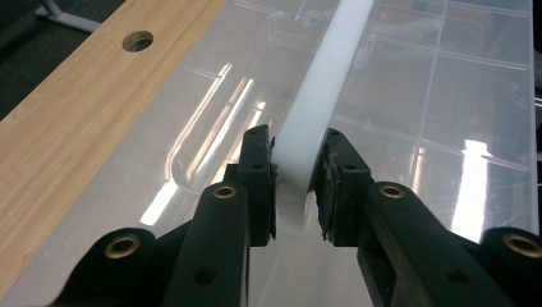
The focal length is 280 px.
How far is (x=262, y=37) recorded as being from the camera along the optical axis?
0.426m

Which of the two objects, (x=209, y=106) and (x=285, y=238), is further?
(x=209, y=106)

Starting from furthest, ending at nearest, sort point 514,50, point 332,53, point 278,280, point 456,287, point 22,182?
1. point 514,50
2. point 22,182
3. point 278,280
4. point 332,53
5. point 456,287

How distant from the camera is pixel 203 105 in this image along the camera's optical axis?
36.9cm

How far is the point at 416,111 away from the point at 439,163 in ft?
0.231

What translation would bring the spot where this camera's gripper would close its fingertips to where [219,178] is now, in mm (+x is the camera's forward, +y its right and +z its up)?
(206, -69, -26)

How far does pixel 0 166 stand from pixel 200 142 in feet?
0.804

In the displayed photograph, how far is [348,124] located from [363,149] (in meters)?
0.036

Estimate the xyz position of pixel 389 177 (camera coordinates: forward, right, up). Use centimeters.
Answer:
(30.6, 13.0, -2.6)

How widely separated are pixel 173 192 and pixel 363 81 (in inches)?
10.87

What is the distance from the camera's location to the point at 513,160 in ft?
1.006

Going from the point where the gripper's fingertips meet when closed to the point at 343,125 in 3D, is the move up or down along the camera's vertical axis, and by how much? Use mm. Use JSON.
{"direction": "up", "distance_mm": 36}

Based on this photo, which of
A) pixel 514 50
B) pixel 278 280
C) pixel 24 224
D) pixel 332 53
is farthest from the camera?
pixel 514 50

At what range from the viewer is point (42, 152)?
0.344 meters

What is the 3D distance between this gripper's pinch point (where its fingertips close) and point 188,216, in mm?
222

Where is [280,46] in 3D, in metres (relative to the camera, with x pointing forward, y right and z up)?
(0.415, 0.014, 0.160)

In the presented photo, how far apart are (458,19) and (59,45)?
1738 mm

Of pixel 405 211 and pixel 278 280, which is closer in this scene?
pixel 405 211

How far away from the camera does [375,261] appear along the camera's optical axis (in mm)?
77

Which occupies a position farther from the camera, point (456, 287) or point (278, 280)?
point (278, 280)

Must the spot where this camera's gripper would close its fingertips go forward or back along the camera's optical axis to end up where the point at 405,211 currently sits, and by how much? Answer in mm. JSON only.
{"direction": "back", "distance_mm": 42}

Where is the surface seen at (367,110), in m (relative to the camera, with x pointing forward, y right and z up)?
(0.345, 0.120, 0.054)

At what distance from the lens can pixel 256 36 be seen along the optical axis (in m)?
0.428

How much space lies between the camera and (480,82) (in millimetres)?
357

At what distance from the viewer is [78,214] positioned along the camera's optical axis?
0.304 m

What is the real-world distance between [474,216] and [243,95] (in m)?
0.299

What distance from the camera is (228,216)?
68 mm
